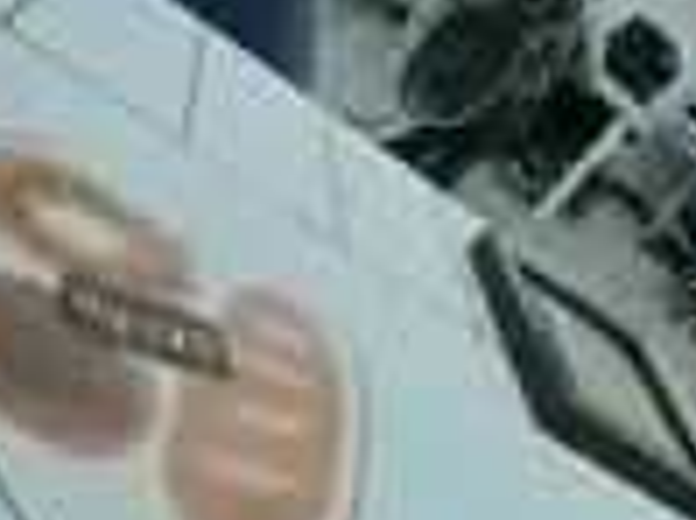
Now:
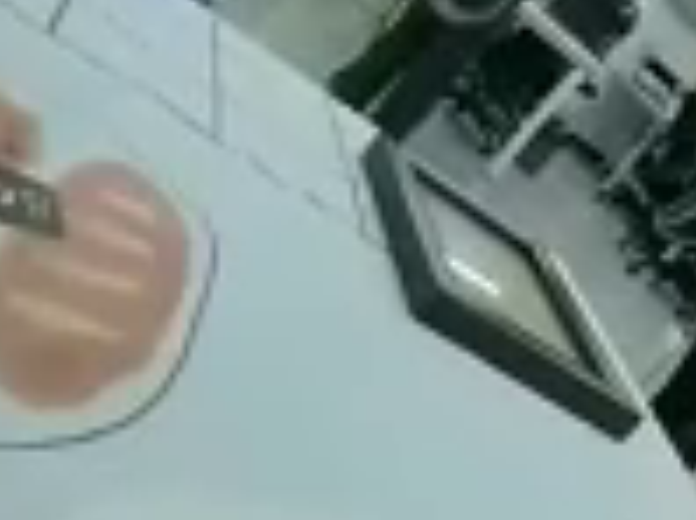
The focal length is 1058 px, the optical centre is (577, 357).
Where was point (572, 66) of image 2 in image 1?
[617, 115]
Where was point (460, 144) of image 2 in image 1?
[510, 196]
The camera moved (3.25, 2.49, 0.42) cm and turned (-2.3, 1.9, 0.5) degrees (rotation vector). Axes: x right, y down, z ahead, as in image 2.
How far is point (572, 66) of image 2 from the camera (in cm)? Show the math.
Match in image 1: (617, 115)
Lens distortion: small
Corrected for the turn = (617, 115) rotated by (2.3, -1.9, -0.5) degrees = (580, 70)
Parallax in x = 580 − 572 = 8 px, too small to triangulate
Depth by eye ≈ 409.3 cm
